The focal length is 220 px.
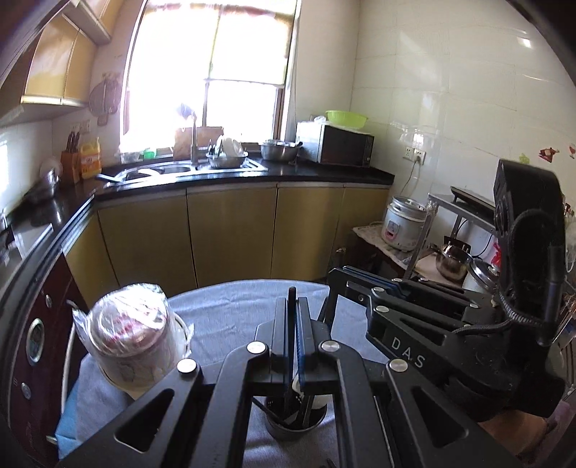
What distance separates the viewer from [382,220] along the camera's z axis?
4.726 ft

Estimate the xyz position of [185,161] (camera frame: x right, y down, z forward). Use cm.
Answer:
(-61.9, -51.9, 117.1)

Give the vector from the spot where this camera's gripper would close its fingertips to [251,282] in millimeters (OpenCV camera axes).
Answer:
(-98, 60, 460)

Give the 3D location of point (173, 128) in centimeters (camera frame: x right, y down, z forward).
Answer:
(-73.3, -76.1, 113.3)

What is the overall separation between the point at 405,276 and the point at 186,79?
1680 mm

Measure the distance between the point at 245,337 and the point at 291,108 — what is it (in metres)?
1.509

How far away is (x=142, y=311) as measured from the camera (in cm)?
26.2

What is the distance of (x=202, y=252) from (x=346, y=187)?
2.814 feet

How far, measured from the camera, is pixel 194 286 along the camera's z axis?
1.087 metres

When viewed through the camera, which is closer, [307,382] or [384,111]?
[307,382]

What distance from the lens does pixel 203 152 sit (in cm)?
114.8

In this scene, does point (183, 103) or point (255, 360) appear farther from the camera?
point (183, 103)

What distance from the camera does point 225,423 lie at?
4.3 cm

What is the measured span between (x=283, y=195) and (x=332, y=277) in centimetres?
94.4

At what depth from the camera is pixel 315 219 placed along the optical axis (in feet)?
4.014

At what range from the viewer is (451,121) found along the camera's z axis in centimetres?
85.4

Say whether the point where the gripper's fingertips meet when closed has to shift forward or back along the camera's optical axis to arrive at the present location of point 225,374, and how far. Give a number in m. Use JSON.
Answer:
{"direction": "back", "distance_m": 0.068}

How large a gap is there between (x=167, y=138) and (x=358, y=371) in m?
1.579

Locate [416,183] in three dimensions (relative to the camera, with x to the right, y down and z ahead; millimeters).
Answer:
(814, -406, 1186)

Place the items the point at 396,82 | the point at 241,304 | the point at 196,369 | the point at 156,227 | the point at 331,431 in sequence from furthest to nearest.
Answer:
the point at 396,82 > the point at 156,227 > the point at 241,304 > the point at 331,431 > the point at 196,369

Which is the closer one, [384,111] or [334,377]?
[334,377]

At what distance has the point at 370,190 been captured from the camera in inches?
51.21

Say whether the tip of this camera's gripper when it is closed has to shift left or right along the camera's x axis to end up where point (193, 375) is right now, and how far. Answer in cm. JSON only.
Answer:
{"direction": "left", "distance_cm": 3.1}

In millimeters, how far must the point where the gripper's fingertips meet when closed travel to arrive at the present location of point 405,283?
82

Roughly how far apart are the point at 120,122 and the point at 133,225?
78.3 centimetres

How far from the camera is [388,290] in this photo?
120mm

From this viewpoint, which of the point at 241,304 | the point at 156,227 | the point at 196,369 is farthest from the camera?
the point at 156,227
